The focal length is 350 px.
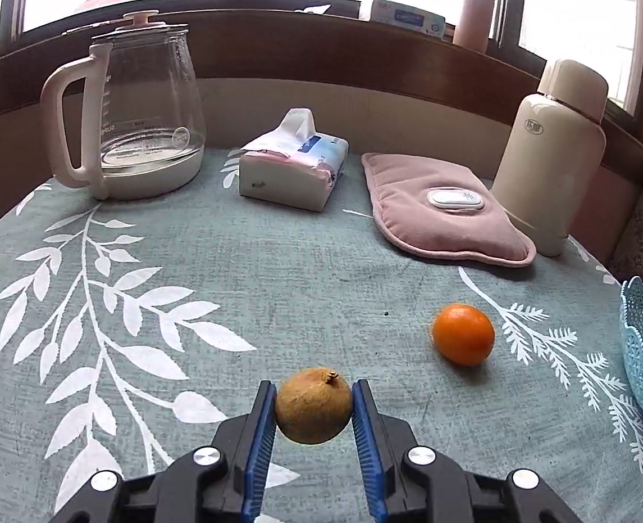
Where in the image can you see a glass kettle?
(138,106)

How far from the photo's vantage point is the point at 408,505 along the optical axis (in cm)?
6.1

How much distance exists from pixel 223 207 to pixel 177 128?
0.114 meters

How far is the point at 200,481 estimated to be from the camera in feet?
0.210

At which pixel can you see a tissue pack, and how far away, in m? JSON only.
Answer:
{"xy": [292, 159], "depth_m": 0.328}

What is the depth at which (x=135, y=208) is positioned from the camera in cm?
31.1

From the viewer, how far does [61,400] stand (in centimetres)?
13.6

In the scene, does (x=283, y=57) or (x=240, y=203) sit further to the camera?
(x=283, y=57)

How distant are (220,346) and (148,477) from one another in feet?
0.408

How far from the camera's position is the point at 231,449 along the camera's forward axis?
0.079 meters

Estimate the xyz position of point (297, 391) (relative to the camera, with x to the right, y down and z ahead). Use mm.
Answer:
(-8, 42, 107)

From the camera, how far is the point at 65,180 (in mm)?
272

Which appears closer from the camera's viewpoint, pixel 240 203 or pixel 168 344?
pixel 168 344

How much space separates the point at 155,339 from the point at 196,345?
0.027 metres

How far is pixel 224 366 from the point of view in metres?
0.180

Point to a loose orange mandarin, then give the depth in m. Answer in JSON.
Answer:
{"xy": [464, 334], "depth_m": 0.194}

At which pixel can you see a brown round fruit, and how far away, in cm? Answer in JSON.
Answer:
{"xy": [313, 406], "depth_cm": 10.4}

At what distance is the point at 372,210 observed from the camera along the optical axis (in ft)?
1.203

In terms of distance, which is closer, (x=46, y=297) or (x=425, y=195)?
(x=46, y=297)

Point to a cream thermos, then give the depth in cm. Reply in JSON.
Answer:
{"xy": [559, 150], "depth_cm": 31.1}

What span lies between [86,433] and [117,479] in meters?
0.102

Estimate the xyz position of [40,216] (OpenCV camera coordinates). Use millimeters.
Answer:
(-290, -58, 270)
